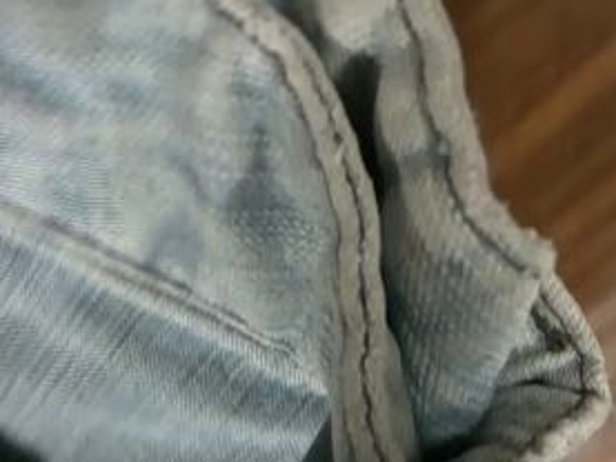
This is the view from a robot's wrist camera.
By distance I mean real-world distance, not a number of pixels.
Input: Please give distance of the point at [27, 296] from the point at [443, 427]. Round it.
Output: ~2 inches
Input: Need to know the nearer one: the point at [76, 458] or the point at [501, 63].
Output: the point at [501, 63]
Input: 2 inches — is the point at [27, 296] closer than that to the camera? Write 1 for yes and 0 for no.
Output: 0
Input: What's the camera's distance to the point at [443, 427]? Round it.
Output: ~3 inches
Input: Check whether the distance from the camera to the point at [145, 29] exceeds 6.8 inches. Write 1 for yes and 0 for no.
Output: 0
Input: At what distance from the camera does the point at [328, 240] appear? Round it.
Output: ~3 inches
